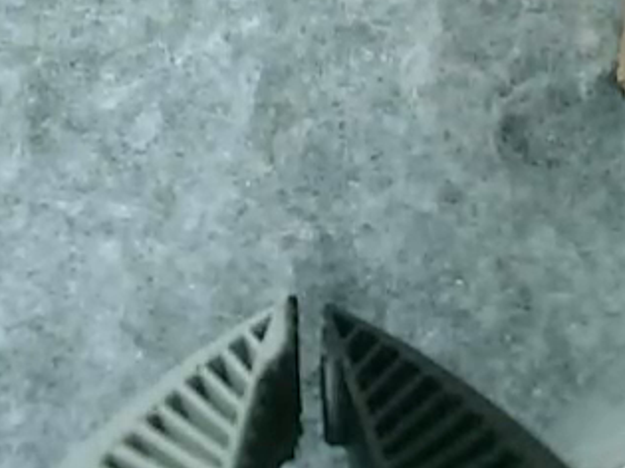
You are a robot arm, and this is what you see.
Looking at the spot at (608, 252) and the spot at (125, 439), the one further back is the spot at (608, 252).
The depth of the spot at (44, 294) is 16.4 centimeters.
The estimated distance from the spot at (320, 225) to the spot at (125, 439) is 7.3 centimeters.
